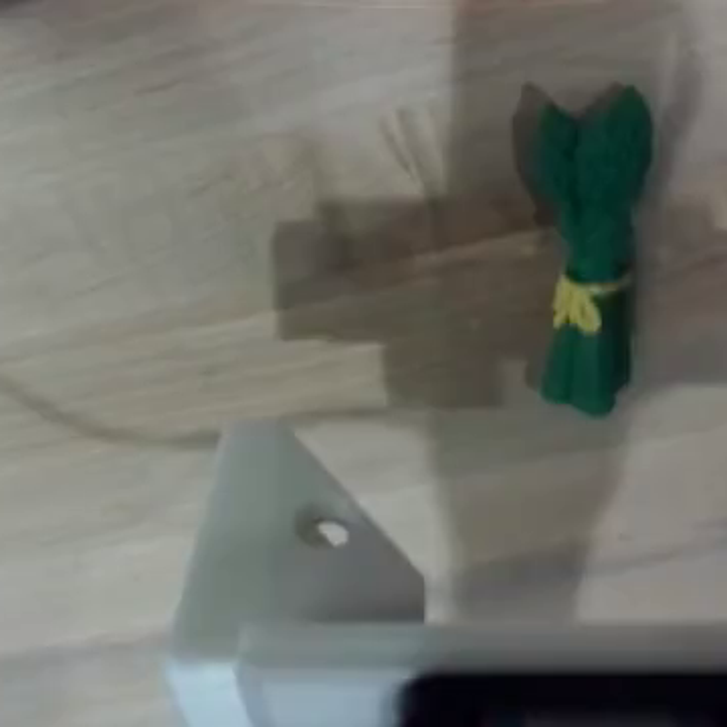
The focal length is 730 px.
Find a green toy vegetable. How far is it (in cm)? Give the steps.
Pixel: (590, 241)
Edges: (587, 108), (587, 412)
Span in the image = 412 - 108 = 304 px
True span ≈ 9.5 cm
Distance = focal length × true span / span in the image = 730 × 9.5 / 304 = 22.8 cm
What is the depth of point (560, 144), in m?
0.22
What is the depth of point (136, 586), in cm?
27.2
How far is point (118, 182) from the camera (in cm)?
22.6
